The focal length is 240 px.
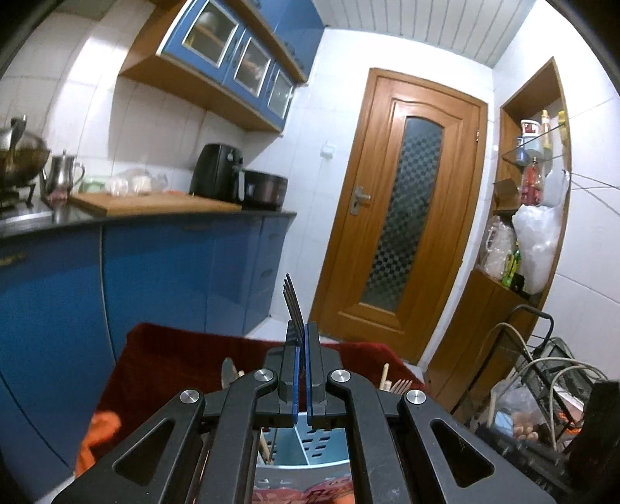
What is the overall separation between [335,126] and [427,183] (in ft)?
2.254

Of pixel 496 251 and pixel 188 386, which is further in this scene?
pixel 496 251

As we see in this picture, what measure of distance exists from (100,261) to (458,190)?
5.587 ft

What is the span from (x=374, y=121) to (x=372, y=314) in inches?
49.98

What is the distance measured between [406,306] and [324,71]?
5.659 ft

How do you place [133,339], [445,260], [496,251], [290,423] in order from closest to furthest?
1. [290,423]
2. [133,339]
3. [496,251]
4. [445,260]

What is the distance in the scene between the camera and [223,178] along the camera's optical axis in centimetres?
104.7

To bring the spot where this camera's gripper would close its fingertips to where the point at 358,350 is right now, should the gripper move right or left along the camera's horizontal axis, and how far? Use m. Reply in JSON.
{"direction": "right", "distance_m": 0.122}

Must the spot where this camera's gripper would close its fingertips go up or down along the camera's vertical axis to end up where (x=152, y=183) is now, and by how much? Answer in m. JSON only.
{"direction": "up", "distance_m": 0.337}

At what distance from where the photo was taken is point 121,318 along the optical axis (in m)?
0.511

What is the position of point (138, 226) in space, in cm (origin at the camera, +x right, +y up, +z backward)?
(-43.0, 9.9, -50.8)

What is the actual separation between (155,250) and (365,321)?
4.389 ft

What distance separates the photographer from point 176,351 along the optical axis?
361mm

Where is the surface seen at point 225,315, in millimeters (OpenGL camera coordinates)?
(-388, -246, -1117)

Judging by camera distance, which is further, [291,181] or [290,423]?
[291,181]

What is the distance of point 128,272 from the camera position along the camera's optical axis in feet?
1.673

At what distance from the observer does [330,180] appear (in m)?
1.444

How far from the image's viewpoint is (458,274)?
130.6cm

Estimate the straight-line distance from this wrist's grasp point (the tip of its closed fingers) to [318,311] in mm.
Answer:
1532

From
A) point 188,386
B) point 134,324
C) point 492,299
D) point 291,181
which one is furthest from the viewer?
point 291,181

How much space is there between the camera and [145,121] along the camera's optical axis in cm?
76.9

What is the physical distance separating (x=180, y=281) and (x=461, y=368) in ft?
4.222

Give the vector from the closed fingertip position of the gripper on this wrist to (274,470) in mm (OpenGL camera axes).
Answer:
(-23, -125, -4)

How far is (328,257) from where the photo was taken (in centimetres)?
154.3

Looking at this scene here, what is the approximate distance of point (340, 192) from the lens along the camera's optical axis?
1444 mm

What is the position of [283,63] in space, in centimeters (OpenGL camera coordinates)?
(-13.1, 122.8, -106.9)

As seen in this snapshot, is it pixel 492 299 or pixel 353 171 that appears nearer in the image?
pixel 492 299
